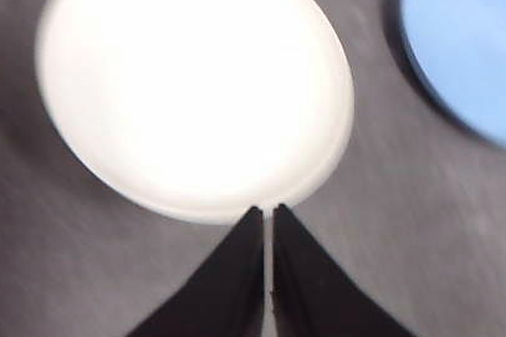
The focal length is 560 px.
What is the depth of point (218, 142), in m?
0.36
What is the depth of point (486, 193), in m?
0.43
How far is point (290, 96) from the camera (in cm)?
39.4
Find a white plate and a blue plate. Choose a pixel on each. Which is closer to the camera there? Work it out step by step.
White plate: at (194, 73), depth ≈ 37.7 cm
Blue plate: at (496, 47), depth ≈ 50.4 cm
Depths: 37.7 < 50.4
Closer to the camera: white plate
